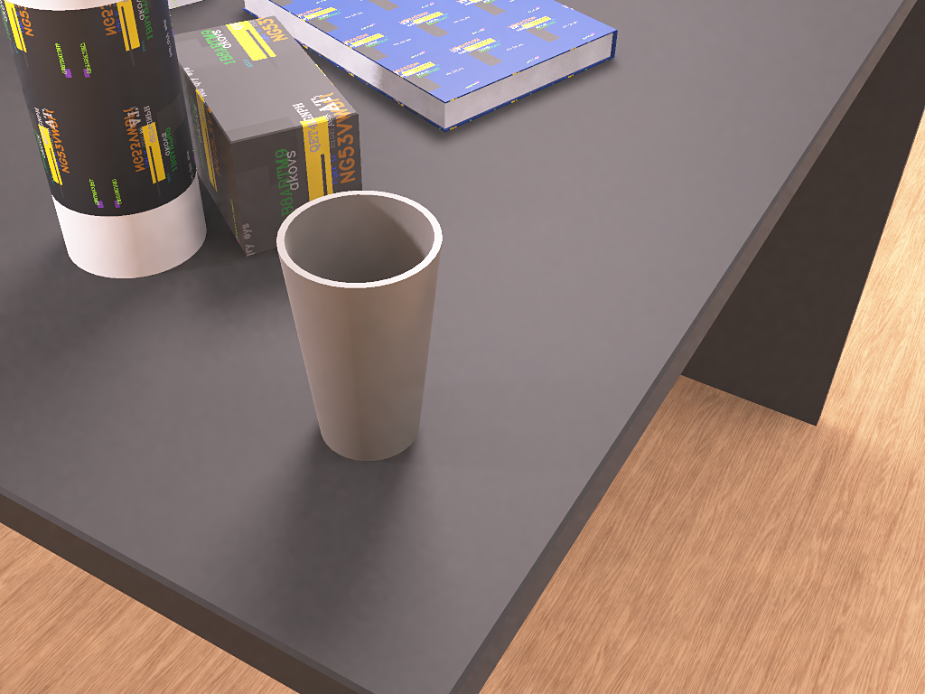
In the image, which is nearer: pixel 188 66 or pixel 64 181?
pixel 64 181

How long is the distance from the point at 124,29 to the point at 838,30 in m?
0.552

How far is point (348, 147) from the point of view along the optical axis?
57.9 cm

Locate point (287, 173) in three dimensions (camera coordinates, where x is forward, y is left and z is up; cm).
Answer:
(57.1, 9.2, 9.1)

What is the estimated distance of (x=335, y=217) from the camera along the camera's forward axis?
0.454m

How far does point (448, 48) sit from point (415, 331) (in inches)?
14.12

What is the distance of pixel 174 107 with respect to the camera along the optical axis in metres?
0.540

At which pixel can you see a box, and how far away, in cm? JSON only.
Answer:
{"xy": [265, 126], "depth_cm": 55.6}

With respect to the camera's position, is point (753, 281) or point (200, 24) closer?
point (200, 24)

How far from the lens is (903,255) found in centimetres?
200.7

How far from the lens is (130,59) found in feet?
1.648

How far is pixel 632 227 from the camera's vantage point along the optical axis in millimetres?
620

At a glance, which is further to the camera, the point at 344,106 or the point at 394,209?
the point at 344,106

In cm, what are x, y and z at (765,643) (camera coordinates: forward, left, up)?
(138.0, -38.7, -37.9)

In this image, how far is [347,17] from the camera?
76.8cm

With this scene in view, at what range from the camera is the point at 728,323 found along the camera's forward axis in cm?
164.4

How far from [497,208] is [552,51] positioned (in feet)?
0.532

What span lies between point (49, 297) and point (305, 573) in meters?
0.230
